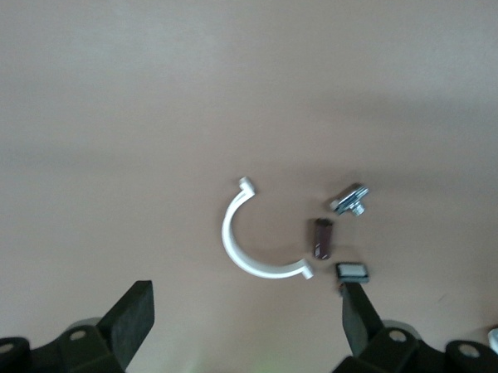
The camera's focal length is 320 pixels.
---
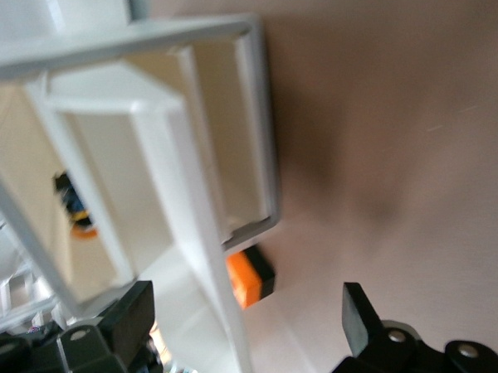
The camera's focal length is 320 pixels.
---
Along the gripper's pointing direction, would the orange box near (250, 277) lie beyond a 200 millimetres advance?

Yes

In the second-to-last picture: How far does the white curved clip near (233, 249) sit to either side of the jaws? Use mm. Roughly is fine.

46 millimetres left

